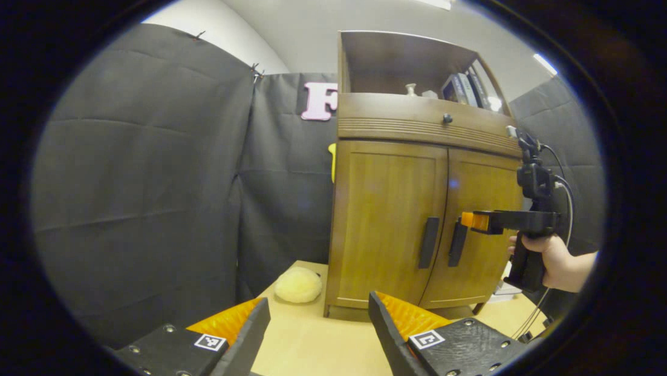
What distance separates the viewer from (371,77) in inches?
31.93

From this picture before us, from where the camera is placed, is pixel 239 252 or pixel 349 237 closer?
pixel 349 237

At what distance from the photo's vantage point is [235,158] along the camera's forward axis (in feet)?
3.240

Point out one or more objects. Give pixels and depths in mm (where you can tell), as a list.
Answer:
- wooden shoe cabinet (389,223): 493 mm
- yellow plush ball (299,284): 627 mm
- table (317,356)

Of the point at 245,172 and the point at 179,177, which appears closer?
the point at 179,177

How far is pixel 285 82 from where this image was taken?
3.717 feet

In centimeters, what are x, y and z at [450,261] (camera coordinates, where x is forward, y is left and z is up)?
(44.1, -34.2, -22.7)

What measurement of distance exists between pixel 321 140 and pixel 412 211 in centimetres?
80.7

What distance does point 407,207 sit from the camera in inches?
19.08

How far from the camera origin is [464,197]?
1.477 ft

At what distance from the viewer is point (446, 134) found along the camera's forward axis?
45.7 centimetres

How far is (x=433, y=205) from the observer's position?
47.2 cm

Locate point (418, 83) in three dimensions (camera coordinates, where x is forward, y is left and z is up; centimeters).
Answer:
(77.3, -43.8, 60.5)

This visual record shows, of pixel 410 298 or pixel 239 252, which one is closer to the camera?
pixel 410 298

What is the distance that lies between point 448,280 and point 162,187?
3.690 feet

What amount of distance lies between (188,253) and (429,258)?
955 mm

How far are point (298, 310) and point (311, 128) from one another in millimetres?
1090

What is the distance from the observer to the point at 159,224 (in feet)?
1.749
